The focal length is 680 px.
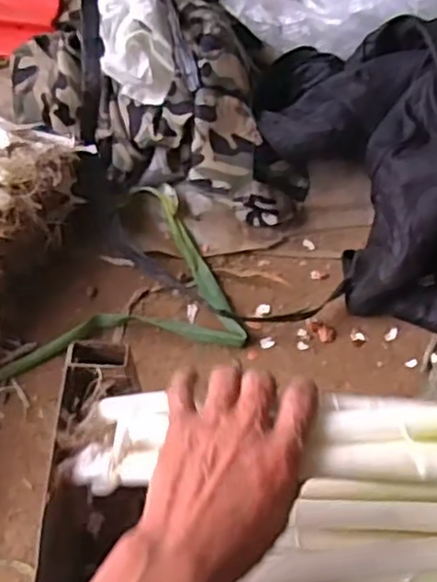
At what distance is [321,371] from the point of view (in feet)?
2.724

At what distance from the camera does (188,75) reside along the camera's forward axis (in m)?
0.848

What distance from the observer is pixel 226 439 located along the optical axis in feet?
1.273

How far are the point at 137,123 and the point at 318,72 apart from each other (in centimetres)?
24.9

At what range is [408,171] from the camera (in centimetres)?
77.3

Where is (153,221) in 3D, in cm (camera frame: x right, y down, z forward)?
(-9.0, -9.7, 94.2)

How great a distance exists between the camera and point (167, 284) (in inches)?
34.27

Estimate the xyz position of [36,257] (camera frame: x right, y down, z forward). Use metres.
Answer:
(-0.236, -0.043, 0.871)

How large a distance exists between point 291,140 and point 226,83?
110 millimetres

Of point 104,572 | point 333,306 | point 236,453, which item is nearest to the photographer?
point 104,572

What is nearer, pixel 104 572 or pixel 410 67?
pixel 104 572

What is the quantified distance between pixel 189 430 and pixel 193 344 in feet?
1.457

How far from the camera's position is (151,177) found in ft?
3.054

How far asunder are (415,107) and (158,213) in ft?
1.189

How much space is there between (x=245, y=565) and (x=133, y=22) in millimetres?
727

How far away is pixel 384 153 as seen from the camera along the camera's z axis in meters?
0.798

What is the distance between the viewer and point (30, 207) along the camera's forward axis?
0.814 metres

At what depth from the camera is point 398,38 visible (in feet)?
2.748

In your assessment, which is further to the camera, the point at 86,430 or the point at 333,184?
the point at 333,184

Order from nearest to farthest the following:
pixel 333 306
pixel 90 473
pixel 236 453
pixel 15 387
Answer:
1. pixel 236 453
2. pixel 90 473
3. pixel 15 387
4. pixel 333 306

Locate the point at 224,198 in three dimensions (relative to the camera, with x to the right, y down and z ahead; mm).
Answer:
(8, -119, 871)

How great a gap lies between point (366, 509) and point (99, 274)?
512 mm

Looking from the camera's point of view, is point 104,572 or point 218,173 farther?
point 218,173
